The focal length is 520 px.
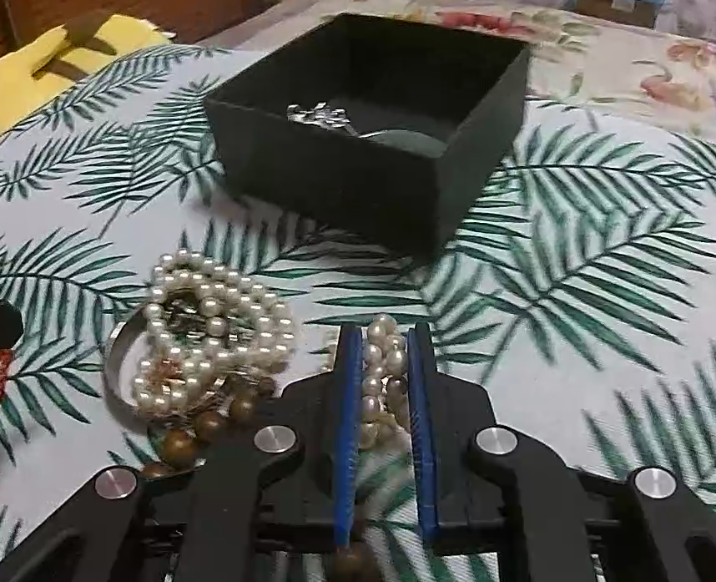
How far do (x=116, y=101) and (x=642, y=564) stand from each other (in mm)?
438

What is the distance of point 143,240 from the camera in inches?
9.91

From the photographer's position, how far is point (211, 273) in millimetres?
221

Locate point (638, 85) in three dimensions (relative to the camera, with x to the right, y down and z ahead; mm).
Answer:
(580, -406, 882)

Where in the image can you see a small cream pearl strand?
(384, 377)

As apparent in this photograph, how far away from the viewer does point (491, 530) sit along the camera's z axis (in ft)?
0.232

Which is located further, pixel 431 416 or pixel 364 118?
pixel 364 118

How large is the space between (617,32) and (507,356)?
4.043ft

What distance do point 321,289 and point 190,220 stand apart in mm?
89

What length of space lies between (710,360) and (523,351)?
0.080 m

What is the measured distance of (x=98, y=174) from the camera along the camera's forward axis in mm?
298

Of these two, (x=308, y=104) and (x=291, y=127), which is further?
(x=308, y=104)

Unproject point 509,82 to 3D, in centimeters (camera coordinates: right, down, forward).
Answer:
(7.2, -9.8, 22.2)

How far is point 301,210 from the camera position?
0.815 ft

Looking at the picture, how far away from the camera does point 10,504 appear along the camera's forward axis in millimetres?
157

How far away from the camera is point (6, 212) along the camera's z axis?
0.283 m

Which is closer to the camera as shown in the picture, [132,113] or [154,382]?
[154,382]

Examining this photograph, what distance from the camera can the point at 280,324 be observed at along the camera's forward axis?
0.669ft
